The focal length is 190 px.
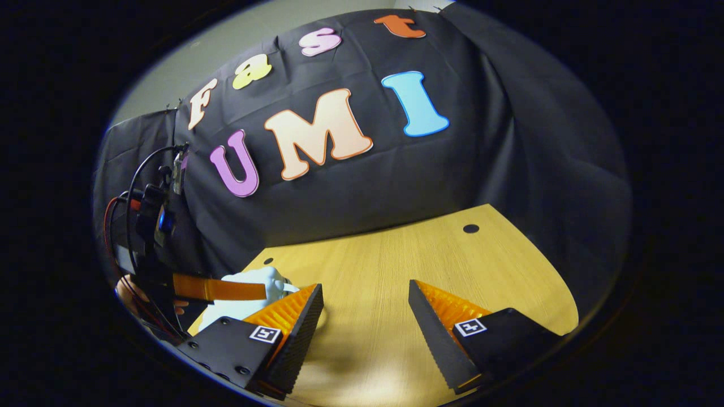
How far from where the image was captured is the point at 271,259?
739mm

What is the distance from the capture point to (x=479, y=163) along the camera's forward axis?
1.985 feet

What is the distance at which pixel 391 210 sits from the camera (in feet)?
2.29

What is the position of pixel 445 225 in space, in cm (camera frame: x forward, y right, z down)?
(62.5, 30.9, 6.9)

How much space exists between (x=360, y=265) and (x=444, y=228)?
0.33 metres

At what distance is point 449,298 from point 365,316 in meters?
0.35

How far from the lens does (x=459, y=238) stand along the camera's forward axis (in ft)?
1.74

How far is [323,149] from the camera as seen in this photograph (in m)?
0.63

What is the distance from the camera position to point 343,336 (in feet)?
1.05

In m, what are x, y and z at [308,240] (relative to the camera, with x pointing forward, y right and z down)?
(0.800, -0.250, 0.166)

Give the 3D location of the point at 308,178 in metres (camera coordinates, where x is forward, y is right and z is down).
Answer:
(0.667, -0.208, -0.134)

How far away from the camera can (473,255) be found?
43.3cm

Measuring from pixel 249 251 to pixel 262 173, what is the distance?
0.51 meters

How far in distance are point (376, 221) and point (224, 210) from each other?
772 millimetres

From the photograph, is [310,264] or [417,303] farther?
[310,264]

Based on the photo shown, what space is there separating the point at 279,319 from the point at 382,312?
1.190ft

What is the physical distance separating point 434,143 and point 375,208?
359mm

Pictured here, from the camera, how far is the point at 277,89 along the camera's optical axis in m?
0.56

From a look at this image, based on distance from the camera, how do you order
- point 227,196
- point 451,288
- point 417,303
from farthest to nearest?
point 227,196 → point 451,288 → point 417,303

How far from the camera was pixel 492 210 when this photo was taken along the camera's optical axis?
596mm

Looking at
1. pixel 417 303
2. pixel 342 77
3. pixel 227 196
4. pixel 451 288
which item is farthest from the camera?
pixel 227 196

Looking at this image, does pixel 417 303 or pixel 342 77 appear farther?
pixel 342 77
